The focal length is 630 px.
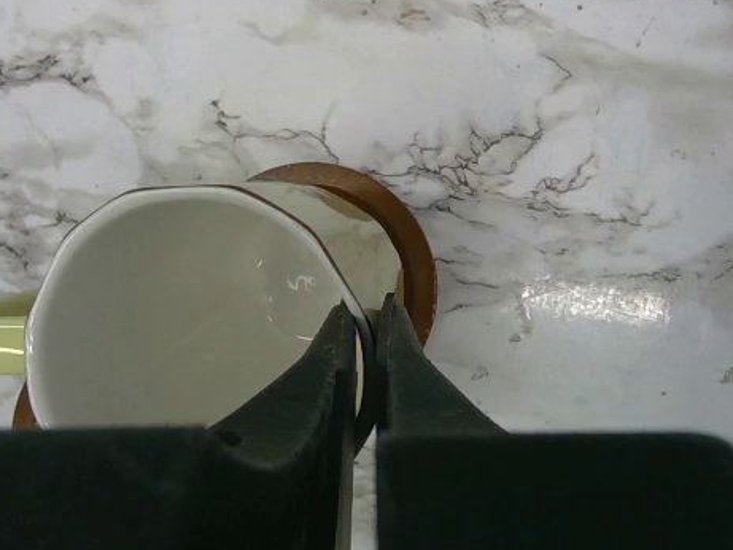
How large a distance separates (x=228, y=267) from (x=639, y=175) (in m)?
0.17

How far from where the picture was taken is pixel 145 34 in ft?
0.95

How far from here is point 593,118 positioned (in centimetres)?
25.8

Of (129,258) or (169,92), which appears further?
(169,92)

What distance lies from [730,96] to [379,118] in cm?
14.9

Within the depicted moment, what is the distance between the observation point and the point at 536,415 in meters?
0.27

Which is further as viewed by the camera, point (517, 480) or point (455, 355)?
point (455, 355)

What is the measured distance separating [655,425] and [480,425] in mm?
214

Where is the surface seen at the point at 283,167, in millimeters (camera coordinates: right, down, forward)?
(-35, -47, 270)

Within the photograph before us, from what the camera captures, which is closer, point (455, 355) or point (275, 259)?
point (275, 259)

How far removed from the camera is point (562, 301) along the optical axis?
263 millimetres

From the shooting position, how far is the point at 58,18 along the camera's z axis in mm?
298

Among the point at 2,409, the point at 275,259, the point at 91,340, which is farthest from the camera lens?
the point at 2,409

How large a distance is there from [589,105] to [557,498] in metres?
0.26

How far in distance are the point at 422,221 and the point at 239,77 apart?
107 mm

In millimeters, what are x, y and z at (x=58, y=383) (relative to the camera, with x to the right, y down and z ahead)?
(-72, 25, 151)

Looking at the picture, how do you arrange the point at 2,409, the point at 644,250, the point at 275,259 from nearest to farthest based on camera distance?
the point at 275,259
the point at 644,250
the point at 2,409

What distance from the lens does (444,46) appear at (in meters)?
0.27

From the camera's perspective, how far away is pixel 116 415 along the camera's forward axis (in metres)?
0.16

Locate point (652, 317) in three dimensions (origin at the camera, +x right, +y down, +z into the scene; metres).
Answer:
(0.120, 0.018, 0.257)

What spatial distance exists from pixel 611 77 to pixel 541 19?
39 millimetres

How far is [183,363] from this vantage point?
0.18 meters

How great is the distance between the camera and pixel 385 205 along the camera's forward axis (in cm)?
26.3
